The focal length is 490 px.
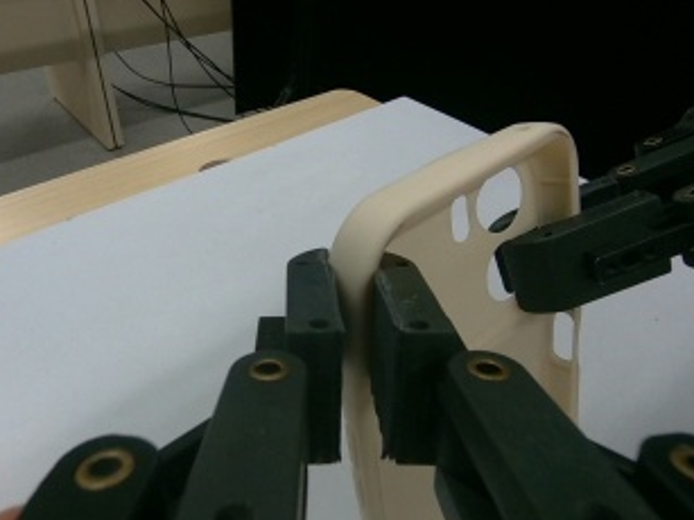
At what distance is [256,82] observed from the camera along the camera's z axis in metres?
1.51

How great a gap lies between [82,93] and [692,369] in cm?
185.1

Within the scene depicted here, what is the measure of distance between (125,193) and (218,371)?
0.768 ft

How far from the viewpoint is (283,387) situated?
0.07m

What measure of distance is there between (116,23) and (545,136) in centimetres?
168.0

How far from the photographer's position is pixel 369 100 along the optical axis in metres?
0.62

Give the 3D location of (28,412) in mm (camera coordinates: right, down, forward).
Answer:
(-168, 81, 244)

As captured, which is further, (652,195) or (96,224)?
(96,224)

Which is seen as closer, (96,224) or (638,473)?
(638,473)

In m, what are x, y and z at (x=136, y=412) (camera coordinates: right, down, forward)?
(-0.112, 0.081, 0.253)

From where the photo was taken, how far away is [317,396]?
7.9 cm

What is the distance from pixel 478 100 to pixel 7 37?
4.204 feet

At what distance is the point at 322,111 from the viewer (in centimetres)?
58.9

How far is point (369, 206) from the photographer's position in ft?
0.34

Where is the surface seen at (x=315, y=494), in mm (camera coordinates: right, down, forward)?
(-16, 112, 235)

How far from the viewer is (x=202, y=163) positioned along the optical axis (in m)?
0.48

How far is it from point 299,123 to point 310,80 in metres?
0.95

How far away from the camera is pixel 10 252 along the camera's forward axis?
0.33 m

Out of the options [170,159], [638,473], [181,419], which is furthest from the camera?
[170,159]

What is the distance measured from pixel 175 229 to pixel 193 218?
1.9cm

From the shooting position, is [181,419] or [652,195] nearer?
[652,195]

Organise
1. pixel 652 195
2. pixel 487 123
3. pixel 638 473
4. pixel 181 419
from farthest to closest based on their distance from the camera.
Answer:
pixel 487 123 → pixel 181 419 → pixel 652 195 → pixel 638 473

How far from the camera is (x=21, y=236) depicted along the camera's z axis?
373mm
